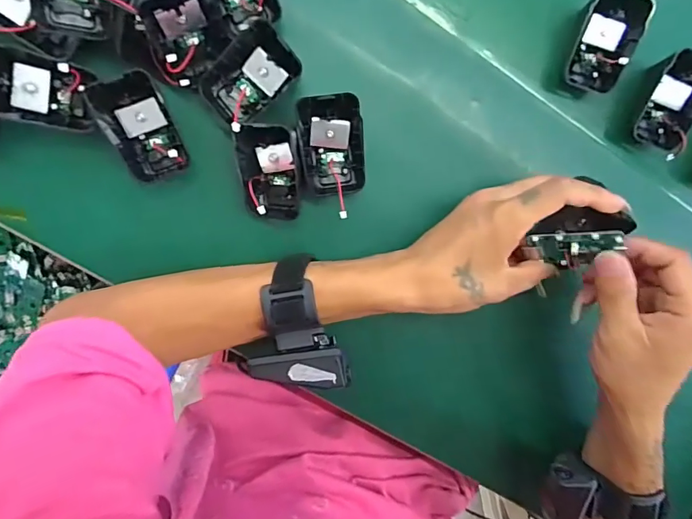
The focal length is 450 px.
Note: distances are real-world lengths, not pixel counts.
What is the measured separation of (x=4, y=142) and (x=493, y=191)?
0.34 meters

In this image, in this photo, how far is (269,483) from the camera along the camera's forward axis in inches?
16.36

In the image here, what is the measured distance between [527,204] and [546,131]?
12.8 centimetres

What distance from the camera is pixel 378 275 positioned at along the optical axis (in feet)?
1.00

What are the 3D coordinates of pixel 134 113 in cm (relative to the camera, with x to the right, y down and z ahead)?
(-14.4, -10.0, 31.9)

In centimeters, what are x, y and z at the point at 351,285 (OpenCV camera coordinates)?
(0.4, 1.7, 30.2)

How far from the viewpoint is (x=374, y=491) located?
43.2 centimetres

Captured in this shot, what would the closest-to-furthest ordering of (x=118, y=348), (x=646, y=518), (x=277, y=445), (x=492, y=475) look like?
(x=118, y=348) → (x=646, y=518) → (x=492, y=475) → (x=277, y=445)

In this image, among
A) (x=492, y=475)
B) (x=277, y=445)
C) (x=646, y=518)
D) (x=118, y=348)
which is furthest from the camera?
(x=277, y=445)

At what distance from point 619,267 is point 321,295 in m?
0.19

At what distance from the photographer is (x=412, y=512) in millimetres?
434

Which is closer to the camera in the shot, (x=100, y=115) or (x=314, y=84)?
(x=100, y=115)

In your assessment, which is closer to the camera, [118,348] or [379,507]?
[118,348]

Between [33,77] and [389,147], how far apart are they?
0.25 meters

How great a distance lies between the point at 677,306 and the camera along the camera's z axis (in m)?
0.27

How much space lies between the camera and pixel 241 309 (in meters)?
0.30

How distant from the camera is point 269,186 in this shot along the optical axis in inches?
13.32

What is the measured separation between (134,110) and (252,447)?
1.002ft

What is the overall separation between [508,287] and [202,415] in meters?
0.32

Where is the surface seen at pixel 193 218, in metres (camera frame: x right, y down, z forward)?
(-0.117, -0.032, 0.358)

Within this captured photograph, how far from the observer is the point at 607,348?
0.29 m

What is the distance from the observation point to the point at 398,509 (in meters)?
0.43

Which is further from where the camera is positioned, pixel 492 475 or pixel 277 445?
pixel 277 445
